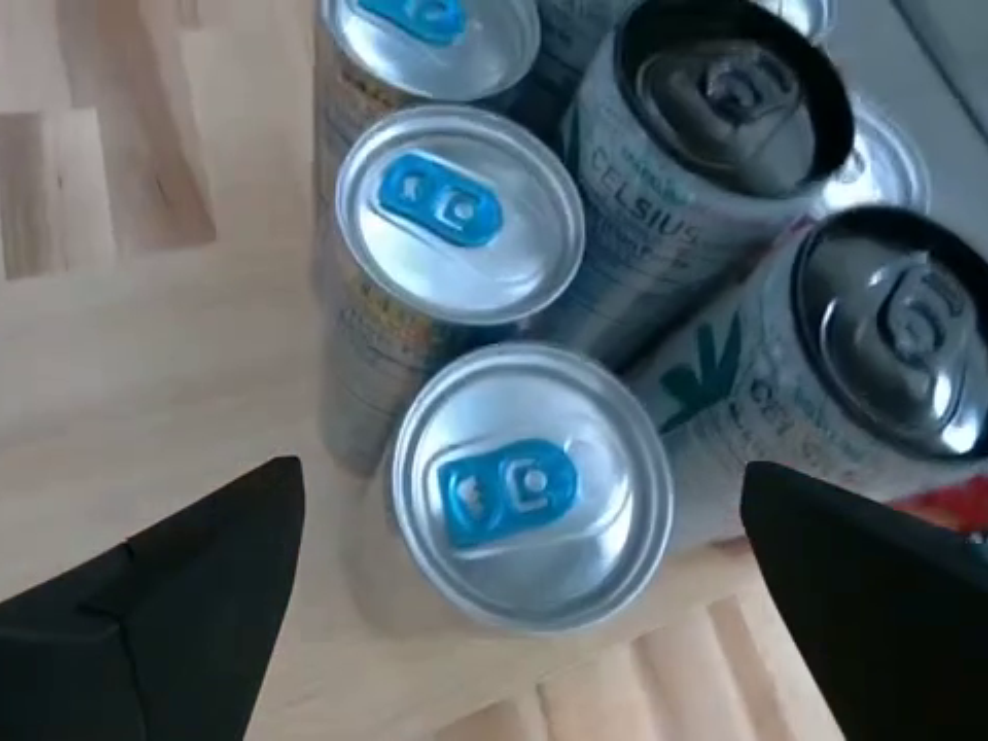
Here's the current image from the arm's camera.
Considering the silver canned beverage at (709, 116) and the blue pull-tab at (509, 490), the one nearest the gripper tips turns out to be the blue pull-tab.
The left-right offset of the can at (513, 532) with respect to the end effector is 0.4 cm to the left.
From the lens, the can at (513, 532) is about 11.5 cm away.
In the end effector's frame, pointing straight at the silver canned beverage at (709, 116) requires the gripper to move up.
